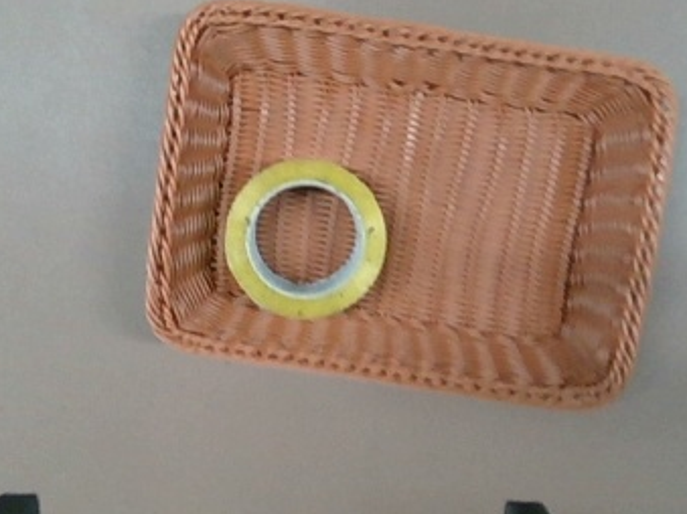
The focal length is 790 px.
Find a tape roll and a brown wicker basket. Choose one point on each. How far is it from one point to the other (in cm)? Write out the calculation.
Tape roll: at (304, 300), depth: about 56.7 cm
Brown wicker basket: at (515, 158), depth: about 59.1 cm
Gap across the image: about 19.0 cm
Depth gap = 59.1 - 56.7 = 2.4 cm
Total distance = sqrt(gap across the image^2 + depth gap^2) = sqrt(19.0^2 + 2.4^2) = 19.2 cm
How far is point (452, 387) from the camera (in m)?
0.551
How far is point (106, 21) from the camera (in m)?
0.589
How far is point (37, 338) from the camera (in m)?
0.610
